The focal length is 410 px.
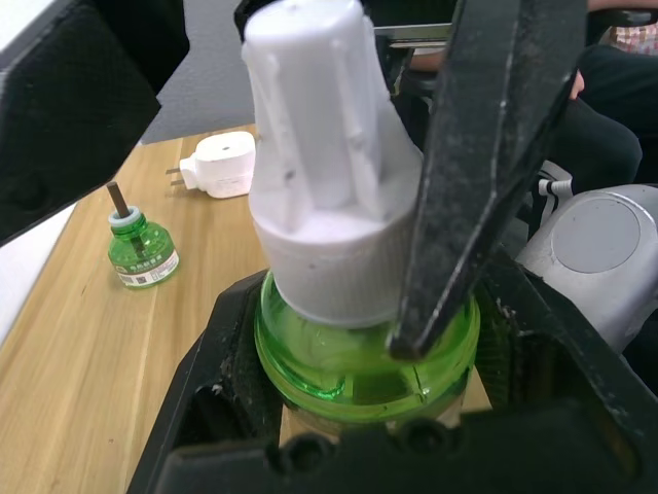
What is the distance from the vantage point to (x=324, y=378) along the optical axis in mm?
66

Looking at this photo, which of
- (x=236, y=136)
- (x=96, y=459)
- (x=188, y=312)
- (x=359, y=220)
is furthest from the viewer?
(x=236, y=136)

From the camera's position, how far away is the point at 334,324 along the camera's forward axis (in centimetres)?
6.2

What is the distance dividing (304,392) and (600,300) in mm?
268

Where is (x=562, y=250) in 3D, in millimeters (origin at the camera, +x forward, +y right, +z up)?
(286, 165, -3)

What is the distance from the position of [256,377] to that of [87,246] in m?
0.318

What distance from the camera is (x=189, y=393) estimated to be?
0.201 ft

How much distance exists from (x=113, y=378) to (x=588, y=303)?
301 millimetres

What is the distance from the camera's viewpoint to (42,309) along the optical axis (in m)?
0.272

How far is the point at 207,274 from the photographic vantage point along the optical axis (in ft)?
0.958

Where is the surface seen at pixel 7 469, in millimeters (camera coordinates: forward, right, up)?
(189, -153, -106)

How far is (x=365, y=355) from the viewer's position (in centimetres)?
6.5

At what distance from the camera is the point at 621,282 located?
0.256 meters

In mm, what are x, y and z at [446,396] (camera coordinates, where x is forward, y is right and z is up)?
(69, 20, -26)

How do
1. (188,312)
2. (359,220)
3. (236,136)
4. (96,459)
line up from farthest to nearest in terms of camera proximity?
(236,136) > (188,312) > (96,459) > (359,220)

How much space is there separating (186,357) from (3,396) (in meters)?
0.228

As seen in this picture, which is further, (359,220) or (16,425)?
(16,425)

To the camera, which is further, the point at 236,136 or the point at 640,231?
the point at 236,136

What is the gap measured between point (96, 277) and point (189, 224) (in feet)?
0.268

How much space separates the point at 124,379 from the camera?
22.7 centimetres

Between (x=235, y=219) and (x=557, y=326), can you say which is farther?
(x=235, y=219)

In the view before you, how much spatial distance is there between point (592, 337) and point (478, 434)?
0.024 meters

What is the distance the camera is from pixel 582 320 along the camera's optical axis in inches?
2.51
